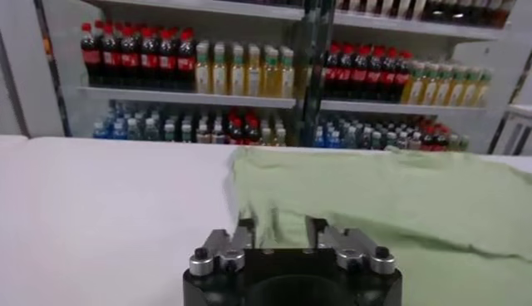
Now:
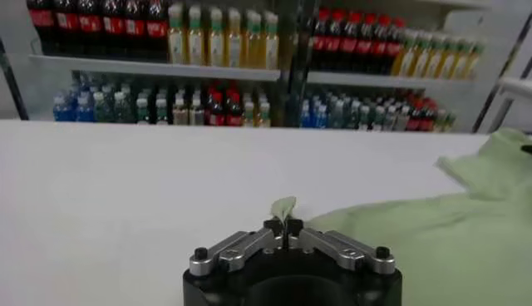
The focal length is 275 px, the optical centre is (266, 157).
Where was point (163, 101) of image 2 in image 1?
[188, 126]
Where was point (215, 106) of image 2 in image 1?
[235, 131]
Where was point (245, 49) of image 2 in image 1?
[263, 80]
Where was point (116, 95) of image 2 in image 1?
[147, 121]
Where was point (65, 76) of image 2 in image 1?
[104, 105]
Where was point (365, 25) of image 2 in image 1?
[374, 57]
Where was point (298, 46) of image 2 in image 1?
[312, 77]
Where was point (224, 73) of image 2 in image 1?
[243, 101]
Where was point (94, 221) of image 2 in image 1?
[146, 211]
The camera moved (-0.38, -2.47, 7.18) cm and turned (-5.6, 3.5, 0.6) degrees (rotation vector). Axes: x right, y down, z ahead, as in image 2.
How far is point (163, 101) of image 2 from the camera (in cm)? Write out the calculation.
Match in image 1: (188, 126)
Lens distortion: small
With the camera's turn undone = (188, 126) rotated by (5.6, -3.5, -0.6) degrees = (168, 98)
Parallax in x = 168 - 163 = 5 px, too small to triangulate
Estimated depth ~ 111.5 cm
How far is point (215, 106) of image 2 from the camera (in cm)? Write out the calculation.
Match in image 1: (235, 131)
Lens distortion: small
With the camera's turn undone = (235, 131) rotated by (5.6, -3.5, -0.6) degrees = (217, 104)
Parallax in x = 217 - 215 = 2 px, too small to triangulate
Estimated depth ~ 114.1 cm
